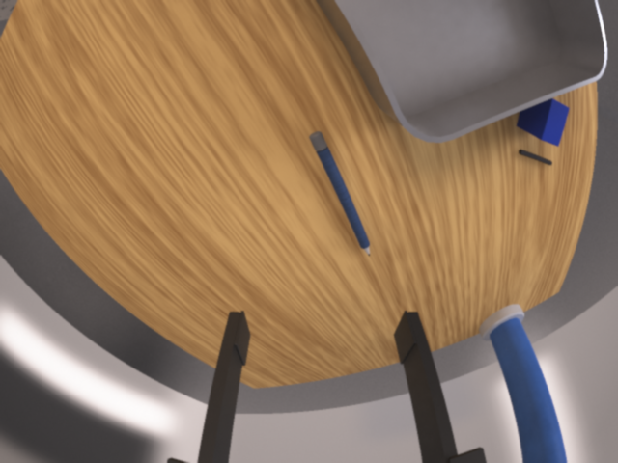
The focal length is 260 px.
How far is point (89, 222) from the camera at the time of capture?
22.8 centimetres

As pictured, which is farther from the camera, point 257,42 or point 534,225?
point 534,225

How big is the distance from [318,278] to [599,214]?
9.084 ft

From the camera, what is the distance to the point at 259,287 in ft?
0.94

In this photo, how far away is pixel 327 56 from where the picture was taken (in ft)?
0.47

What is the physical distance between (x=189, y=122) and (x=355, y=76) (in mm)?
127

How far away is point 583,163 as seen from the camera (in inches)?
6.67

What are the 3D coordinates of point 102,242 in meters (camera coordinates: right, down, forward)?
(-0.255, 0.014, 0.247)

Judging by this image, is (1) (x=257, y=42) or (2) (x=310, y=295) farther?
(2) (x=310, y=295)

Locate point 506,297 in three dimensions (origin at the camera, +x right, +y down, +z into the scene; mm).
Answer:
(312, 104, 313)

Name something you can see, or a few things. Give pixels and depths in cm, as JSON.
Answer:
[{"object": "block", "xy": [545, 121], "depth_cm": 12.5}, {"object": "pen", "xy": [340, 188], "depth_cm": 19.6}]

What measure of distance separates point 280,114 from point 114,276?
315 millimetres

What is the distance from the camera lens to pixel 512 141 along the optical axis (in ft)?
0.56

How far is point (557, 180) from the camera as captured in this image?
7.40 inches

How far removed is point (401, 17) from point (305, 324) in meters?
0.35

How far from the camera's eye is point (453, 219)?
0.22 meters

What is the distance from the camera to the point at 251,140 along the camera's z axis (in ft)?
0.59

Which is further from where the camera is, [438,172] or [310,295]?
[310,295]
